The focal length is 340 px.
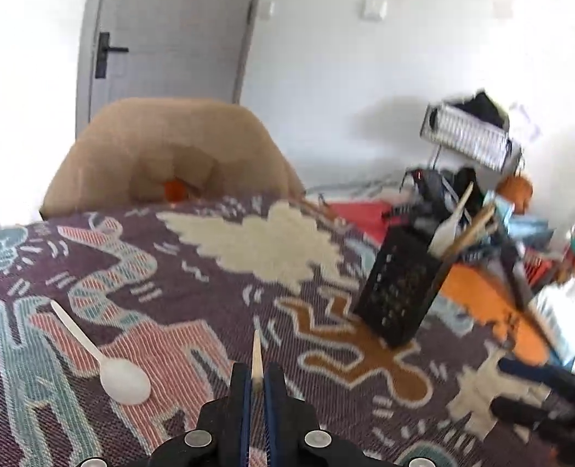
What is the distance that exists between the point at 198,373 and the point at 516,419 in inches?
10.26

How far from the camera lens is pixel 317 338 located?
13.70 inches

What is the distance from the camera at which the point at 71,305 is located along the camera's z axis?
298 millimetres

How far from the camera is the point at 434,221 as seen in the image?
67.3cm

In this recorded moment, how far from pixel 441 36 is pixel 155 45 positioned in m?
1.258

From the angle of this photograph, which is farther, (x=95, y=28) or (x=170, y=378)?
(x=95, y=28)

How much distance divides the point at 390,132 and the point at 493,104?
0.433 meters

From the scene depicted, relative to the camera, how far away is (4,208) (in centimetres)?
124.8

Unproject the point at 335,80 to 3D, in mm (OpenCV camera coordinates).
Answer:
(200, -615, 1247)

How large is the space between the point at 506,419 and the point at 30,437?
1.140ft

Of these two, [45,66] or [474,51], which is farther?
[45,66]

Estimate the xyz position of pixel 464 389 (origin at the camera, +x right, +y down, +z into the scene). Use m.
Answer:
(0.208, 0.168, 0.319)

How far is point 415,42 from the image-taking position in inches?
37.07

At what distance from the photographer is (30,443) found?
158 mm

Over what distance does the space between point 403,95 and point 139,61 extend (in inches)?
47.32

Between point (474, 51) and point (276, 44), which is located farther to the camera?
point (276, 44)

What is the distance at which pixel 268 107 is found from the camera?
1.609 metres

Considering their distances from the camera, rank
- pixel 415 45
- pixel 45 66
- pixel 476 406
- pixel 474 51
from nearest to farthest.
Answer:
pixel 476 406 < pixel 474 51 < pixel 415 45 < pixel 45 66

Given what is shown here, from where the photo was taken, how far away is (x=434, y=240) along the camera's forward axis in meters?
0.317

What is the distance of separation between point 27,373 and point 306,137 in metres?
1.365

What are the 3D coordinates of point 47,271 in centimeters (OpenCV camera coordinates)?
(-28.9, 3.7, 33.4)

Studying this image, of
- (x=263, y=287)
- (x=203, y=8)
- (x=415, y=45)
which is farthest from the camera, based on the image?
(x=203, y=8)

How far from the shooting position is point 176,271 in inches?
15.63
